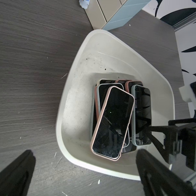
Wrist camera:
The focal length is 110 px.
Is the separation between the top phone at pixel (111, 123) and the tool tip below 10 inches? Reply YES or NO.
YES
